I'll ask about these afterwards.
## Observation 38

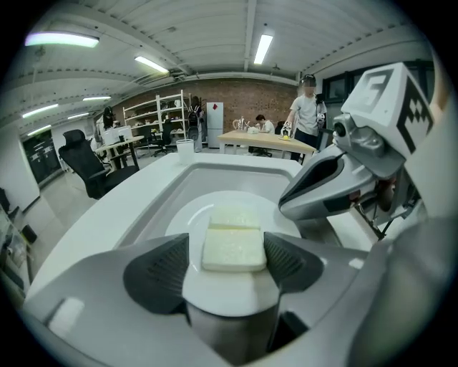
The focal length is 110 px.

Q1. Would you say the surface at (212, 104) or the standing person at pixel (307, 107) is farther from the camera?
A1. surface at (212, 104)

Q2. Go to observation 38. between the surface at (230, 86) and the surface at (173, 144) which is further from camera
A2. surface at (173, 144)

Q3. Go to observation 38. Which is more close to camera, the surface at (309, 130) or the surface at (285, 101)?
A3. surface at (309, 130)

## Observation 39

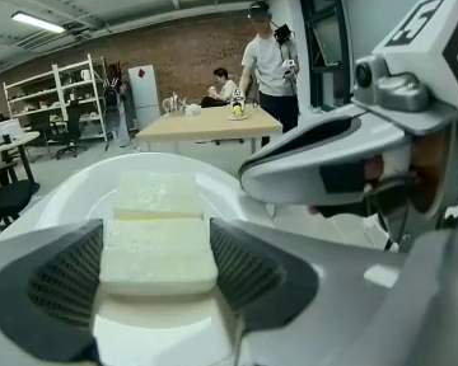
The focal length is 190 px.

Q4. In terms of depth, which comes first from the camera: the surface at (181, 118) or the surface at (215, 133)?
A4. surface at (215, 133)

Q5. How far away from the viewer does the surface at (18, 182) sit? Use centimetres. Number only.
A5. 104

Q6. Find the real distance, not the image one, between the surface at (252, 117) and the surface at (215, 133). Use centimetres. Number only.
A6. 39

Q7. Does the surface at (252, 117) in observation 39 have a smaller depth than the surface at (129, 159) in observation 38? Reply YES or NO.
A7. YES

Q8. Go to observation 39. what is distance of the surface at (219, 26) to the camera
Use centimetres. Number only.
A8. 320

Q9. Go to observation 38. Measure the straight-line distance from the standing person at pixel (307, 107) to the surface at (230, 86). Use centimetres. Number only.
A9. 305

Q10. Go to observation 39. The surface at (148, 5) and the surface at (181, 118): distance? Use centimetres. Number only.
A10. 321

